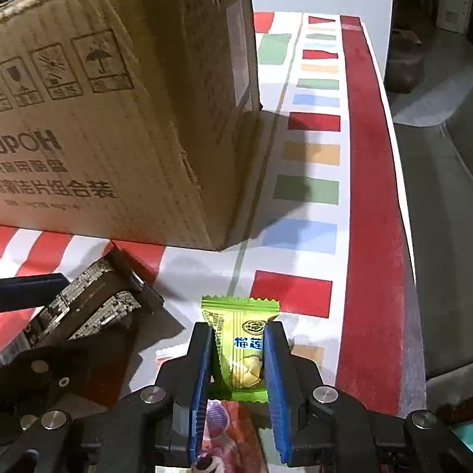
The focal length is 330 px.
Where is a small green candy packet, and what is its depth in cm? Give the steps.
Pixel: (241, 346)
Edge pixels: (232, 399), (240, 297)
Size in pixels = √((240 − 232)² + (399 − 297)²) = 102 px
True size ≈ 3.8 cm
Depth = focal length × true size ÷ size in pixels = 330 × 3.8 ÷ 102 = 12.3 cm
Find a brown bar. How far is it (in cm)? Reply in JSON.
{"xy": [93, 297], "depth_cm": 15.2}
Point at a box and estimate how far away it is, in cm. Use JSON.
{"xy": [104, 119], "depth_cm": 11.2}
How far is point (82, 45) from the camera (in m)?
0.084
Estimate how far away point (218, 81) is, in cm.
13.7
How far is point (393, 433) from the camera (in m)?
0.062
